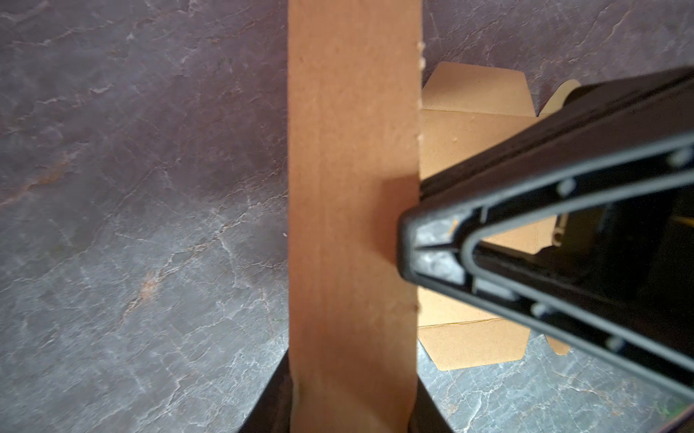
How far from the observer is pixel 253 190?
201mm

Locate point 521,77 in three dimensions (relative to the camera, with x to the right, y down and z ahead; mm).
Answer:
(178, -129, 245)

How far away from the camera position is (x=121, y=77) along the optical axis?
0.183m

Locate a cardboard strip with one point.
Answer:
(352, 169)

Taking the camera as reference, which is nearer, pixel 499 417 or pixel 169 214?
pixel 169 214

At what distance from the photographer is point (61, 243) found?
0.178 m

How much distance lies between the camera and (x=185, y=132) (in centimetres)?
19.1

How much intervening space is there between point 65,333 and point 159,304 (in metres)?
0.064

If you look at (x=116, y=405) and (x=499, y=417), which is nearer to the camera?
(x=116, y=405)

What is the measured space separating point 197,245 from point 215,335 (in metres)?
0.070

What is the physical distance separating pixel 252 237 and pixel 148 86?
0.133 metres

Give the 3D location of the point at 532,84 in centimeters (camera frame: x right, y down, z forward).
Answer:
(19.2, -12.4, 24.8)

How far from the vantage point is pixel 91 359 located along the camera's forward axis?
0.182 metres

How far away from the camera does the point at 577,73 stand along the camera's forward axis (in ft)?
0.847

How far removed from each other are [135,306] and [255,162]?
13.7 centimetres

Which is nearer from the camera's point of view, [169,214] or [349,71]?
[349,71]

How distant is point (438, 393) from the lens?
0.235 metres

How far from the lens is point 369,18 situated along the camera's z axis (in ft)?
0.207
